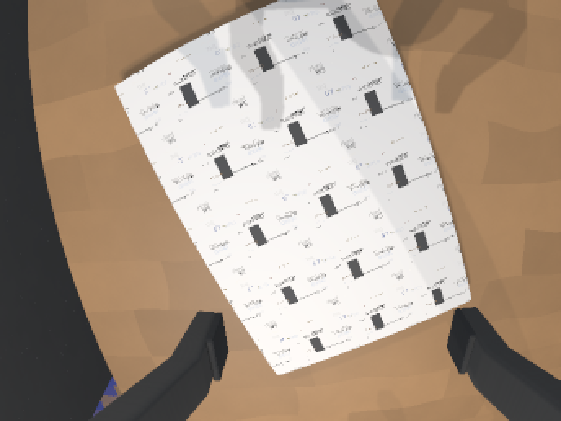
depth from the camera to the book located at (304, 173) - 228 mm.
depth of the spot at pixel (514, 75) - 214 mm.
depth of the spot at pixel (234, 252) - 246 mm.
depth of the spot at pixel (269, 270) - 250 mm.
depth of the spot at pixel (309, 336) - 267 mm.
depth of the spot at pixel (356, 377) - 299 mm.
